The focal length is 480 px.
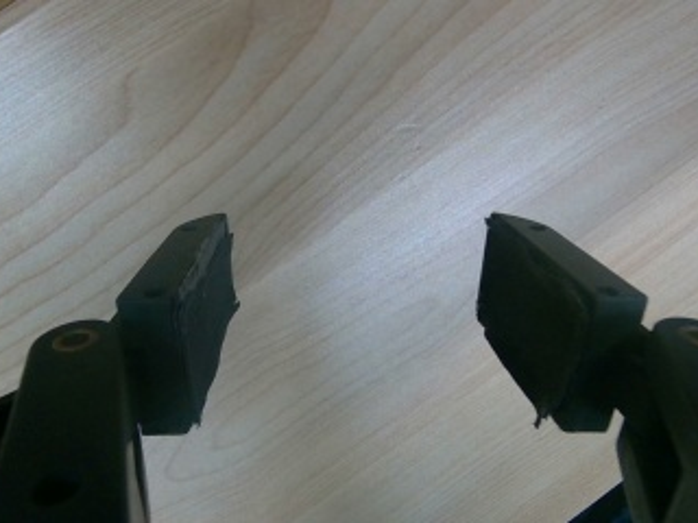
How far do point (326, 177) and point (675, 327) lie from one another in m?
0.126

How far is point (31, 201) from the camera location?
0.159m

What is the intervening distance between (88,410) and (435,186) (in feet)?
0.504

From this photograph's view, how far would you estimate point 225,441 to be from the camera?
183 mm

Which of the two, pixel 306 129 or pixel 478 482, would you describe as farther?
pixel 478 482

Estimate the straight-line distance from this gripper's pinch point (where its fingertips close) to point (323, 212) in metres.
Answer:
0.074

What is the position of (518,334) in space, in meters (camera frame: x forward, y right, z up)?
(0.097, 0.034, -0.015)

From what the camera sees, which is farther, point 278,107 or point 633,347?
point 278,107

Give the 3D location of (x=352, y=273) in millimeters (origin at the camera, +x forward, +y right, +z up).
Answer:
(185, 1, -5)

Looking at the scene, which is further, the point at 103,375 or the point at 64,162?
the point at 64,162

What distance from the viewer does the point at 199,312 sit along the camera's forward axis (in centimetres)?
8.7

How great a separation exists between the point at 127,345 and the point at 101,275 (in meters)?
0.105

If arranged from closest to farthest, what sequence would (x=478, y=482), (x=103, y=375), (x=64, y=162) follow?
(x=103, y=375)
(x=64, y=162)
(x=478, y=482)

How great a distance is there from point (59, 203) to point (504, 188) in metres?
0.168

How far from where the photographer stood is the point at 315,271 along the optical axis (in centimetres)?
18.2

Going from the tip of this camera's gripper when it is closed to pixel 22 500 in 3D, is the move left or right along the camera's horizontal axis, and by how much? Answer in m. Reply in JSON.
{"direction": "left", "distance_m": 0.033}

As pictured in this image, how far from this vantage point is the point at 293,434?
0.189 meters

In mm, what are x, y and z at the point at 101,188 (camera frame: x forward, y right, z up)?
(163, -88, 26)

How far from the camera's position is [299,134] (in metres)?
0.175

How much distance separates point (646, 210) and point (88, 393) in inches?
8.77

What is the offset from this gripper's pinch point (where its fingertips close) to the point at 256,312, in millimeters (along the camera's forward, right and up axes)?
(72, -35, -24)

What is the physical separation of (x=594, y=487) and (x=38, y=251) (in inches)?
9.97

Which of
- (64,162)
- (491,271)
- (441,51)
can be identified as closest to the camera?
(491,271)

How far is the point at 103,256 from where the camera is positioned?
166 mm

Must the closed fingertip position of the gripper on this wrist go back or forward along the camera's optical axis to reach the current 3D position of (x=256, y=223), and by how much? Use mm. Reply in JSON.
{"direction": "forward", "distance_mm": 68}

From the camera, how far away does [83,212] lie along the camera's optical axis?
0.533ft

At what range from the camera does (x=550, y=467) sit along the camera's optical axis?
0.704 ft
